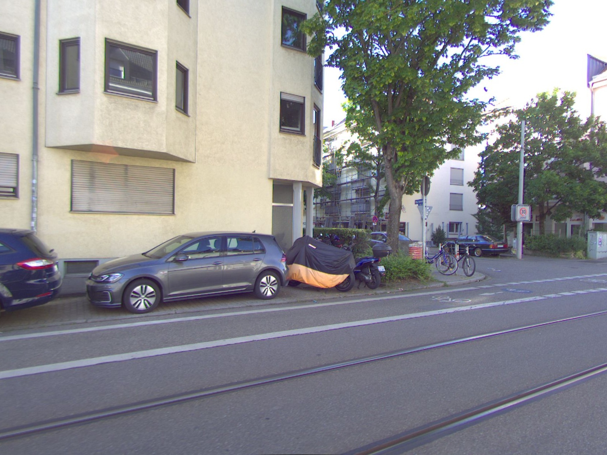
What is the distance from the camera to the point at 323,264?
360 inches

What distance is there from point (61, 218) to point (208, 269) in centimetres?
467

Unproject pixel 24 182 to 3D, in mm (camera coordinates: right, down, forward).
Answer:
(-6711, -1036, 8969)

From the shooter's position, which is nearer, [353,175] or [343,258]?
[343,258]

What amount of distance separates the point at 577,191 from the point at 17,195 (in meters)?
27.0

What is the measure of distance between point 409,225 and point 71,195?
114 ft

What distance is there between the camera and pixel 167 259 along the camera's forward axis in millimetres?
7200

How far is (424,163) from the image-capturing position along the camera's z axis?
1073cm

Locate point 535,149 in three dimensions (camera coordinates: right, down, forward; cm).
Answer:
(1560, -505, 2525)

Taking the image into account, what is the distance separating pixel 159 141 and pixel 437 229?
29201 mm

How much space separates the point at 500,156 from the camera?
3086 cm

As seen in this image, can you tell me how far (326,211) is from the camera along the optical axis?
52.0 meters

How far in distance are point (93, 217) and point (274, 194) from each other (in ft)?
22.9

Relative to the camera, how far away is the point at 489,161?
93.0ft

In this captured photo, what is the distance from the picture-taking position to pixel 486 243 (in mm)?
23904

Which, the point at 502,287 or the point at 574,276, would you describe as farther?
the point at 574,276

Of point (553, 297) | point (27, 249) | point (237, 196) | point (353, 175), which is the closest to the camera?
point (27, 249)

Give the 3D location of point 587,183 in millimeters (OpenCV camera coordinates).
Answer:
(17479, -2585, 23052)

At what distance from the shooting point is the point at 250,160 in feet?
39.2

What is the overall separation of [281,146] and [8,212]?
749 cm

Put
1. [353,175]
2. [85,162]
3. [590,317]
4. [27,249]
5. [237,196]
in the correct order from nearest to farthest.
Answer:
[27,249] < [590,317] < [85,162] < [237,196] < [353,175]

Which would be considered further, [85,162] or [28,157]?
[85,162]

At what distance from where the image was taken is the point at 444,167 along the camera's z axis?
137 ft
